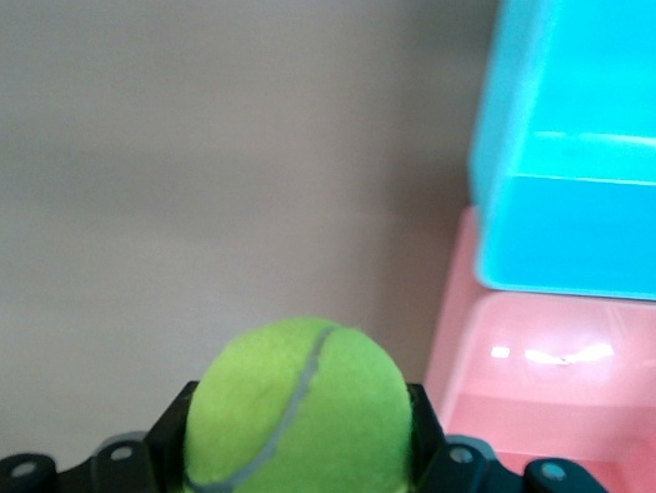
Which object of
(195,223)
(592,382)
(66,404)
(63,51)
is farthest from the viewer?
(66,404)

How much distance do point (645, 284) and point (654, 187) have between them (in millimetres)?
102

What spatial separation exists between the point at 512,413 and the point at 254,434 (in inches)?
16.29

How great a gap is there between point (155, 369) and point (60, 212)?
183 mm

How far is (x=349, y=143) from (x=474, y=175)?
0.264 ft

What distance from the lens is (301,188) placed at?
0.331 m

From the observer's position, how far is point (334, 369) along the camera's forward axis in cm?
12.0

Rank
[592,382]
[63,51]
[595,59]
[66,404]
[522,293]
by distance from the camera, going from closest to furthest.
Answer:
[522,293], [595,59], [63,51], [592,382], [66,404]

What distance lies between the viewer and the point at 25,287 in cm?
41.7

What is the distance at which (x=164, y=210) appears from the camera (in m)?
0.354

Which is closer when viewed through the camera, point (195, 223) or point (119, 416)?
point (195, 223)

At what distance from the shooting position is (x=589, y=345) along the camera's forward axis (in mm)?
395

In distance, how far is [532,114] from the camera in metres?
0.287

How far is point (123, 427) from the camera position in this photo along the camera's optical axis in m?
0.540

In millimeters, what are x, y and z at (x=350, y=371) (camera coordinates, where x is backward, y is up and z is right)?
(-121, -31, 6)

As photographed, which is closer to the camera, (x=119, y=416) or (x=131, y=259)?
(x=131, y=259)

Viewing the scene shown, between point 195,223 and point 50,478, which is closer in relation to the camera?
point 50,478

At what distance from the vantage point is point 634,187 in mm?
304

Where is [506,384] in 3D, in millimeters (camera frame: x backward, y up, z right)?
(-435, -124, 161)

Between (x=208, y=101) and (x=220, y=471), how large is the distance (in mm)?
240

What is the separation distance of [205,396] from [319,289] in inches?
10.42

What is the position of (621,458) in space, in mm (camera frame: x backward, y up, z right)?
(-481, -212, 295)

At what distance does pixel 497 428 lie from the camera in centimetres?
47.5
